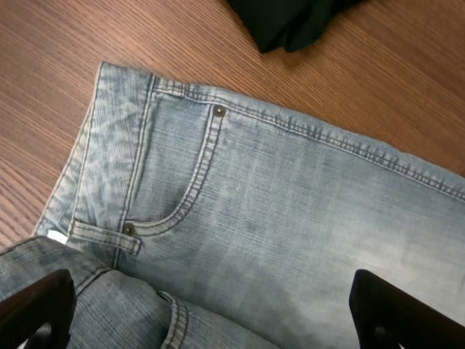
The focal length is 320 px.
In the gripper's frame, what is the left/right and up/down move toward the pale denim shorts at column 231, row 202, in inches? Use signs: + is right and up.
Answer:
0.5, -2.3
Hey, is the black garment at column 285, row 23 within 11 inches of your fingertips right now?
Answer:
yes
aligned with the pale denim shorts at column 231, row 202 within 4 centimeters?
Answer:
no
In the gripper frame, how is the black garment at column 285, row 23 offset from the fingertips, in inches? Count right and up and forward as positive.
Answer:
1.9, 2.8, 6.7
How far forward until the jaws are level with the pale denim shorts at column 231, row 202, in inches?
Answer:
5.7
